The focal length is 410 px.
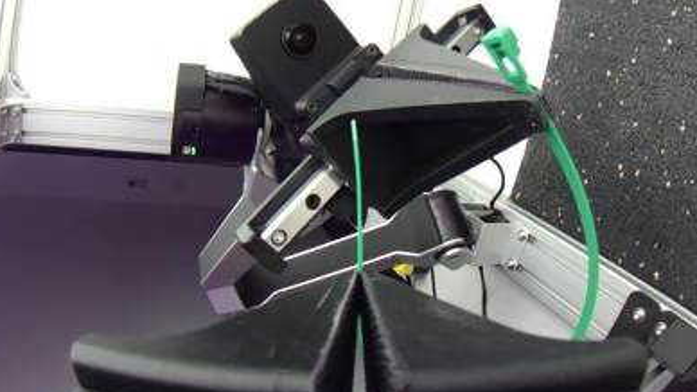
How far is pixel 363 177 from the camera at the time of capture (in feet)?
0.512

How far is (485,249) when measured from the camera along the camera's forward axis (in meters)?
0.467

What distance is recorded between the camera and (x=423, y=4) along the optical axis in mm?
721

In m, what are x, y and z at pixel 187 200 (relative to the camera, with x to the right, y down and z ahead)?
(-1.146, 0.042, 2.761)

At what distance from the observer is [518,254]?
466 millimetres

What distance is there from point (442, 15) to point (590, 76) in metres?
0.348

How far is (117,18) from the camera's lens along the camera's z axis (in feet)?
1.854

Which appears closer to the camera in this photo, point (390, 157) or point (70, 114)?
point (390, 157)

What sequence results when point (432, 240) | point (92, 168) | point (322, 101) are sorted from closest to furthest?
point (322, 101)
point (432, 240)
point (92, 168)

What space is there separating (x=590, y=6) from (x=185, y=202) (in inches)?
110.08

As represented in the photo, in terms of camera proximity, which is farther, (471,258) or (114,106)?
(114,106)

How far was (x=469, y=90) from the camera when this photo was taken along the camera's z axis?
4.39 inches

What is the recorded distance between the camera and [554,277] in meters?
0.417

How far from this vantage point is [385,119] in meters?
0.133

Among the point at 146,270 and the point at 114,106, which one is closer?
the point at 114,106

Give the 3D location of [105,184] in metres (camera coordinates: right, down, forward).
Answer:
(-1.693, -0.059, 2.482)

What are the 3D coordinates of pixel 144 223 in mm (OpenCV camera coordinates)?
(-1297, 191, 2371)

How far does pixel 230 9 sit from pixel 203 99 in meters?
0.520

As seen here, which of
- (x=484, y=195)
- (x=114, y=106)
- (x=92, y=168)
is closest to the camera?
(x=484, y=195)

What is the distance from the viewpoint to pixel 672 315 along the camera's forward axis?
27.3cm

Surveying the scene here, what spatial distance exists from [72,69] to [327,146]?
0.656 metres

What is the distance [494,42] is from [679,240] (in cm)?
35.7

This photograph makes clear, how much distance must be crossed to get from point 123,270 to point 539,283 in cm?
202.2
